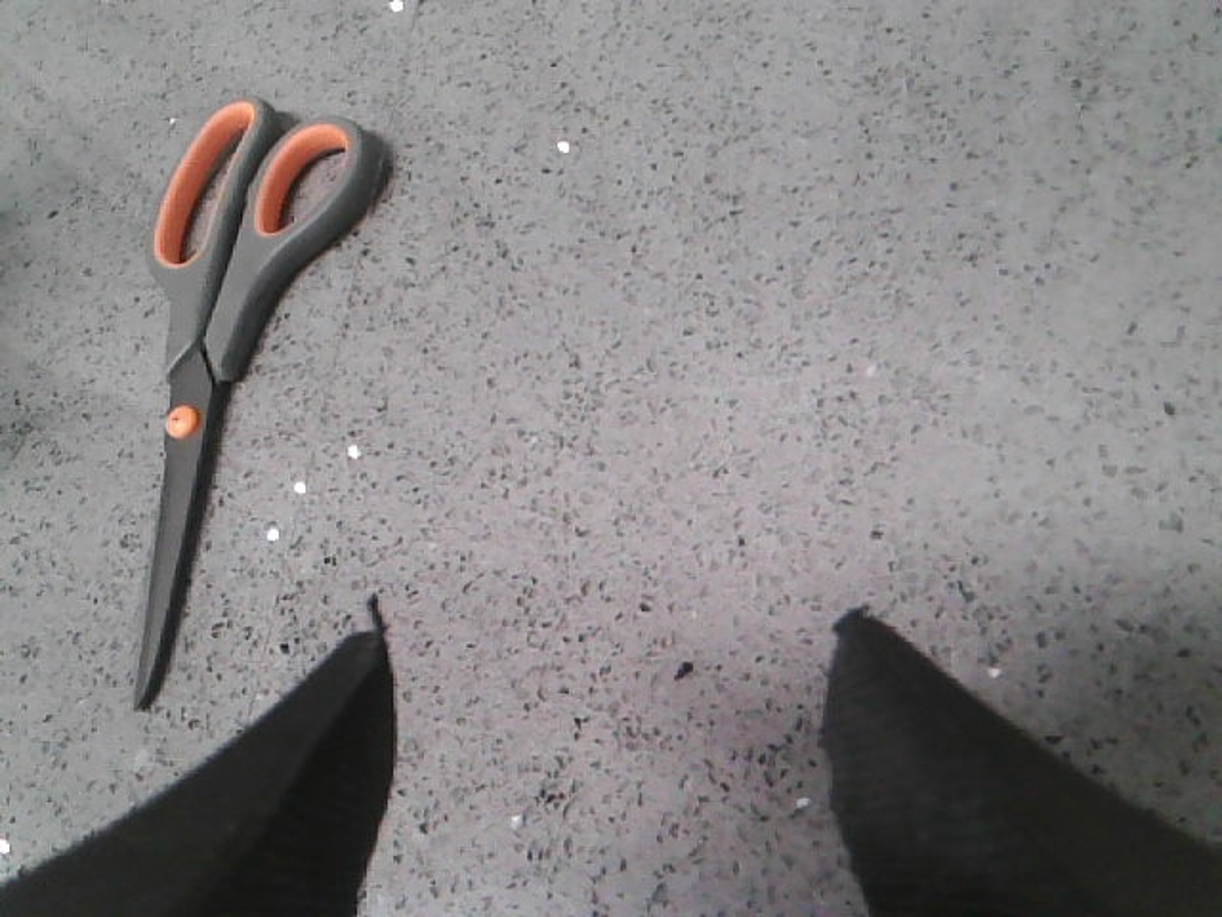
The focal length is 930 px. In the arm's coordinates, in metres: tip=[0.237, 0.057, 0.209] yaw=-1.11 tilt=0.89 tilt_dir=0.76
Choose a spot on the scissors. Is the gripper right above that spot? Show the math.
Scissors: pixel (222, 287)
Going straight down, the gripper lands at: (780, 783)
Error right in the picture ≈ -0.154 m
Error up in the picture ≈ 0.155 m
Picture right, in the arm's axes = (cos(yaw), sin(yaw)) = (cos(-1.11), sin(-1.11)) = (0.445, -0.896)
Picture up, in the arm's axes = (-sin(yaw), cos(yaw)) = (0.896, 0.445)
Move = error right * picture right + error up * picture up = -0.154 * (0.445, -0.896) + 0.155 * (0.896, 0.445) = (0.070, 0.207) m
Target = tip + move = (0.237, 0.057) + (0.070, 0.207) = (0.307, 0.264) m
Distance to move = sqrt(0.070^2 + 0.207^2) = 0.219 m
Lined up (within 0.02 m)? 0.219 >= 0.02, so no
